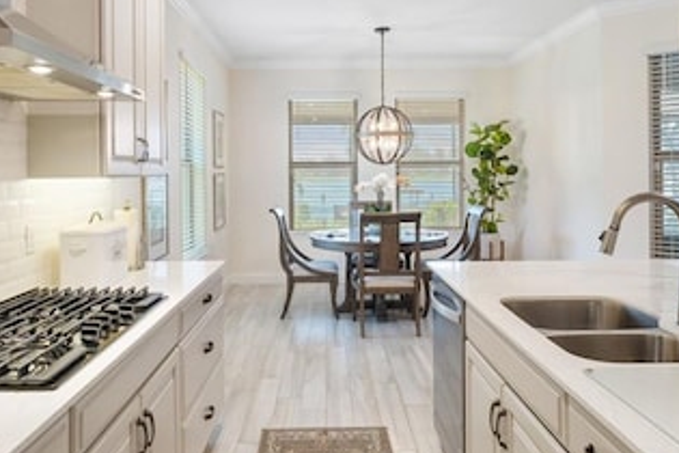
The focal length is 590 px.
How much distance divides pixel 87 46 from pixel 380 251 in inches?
135

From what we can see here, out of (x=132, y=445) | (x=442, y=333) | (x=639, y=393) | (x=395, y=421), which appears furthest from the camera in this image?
(x=395, y=421)

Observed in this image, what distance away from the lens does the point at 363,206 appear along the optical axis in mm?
6026

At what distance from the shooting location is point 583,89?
563 cm

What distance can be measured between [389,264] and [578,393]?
3938mm

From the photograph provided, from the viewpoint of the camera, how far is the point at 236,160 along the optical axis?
24.0 feet

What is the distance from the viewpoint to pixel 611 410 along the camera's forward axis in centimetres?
120

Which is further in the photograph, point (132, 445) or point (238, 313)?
point (238, 313)

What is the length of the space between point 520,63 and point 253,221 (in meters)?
3.88

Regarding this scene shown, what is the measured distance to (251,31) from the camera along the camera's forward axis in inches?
231

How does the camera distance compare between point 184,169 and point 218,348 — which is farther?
point 184,169

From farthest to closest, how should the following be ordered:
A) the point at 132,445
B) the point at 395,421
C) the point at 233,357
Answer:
the point at 233,357, the point at 395,421, the point at 132,445

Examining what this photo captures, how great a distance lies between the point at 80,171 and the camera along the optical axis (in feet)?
7.69

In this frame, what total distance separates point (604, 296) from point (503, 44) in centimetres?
504

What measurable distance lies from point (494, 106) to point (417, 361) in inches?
167

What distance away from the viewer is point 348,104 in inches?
291

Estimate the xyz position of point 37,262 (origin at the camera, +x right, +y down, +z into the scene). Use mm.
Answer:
(-1259, 140, 2424)

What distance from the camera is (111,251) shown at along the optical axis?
8.13 feet

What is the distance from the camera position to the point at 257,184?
24.1 feet

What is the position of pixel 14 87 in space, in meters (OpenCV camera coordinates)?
(-1.12, -0.48, 1.94)

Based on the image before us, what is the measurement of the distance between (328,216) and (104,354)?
5.96 metres

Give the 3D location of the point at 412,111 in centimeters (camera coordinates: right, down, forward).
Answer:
(93, -151, 748)

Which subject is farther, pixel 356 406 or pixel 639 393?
pixel 356 406
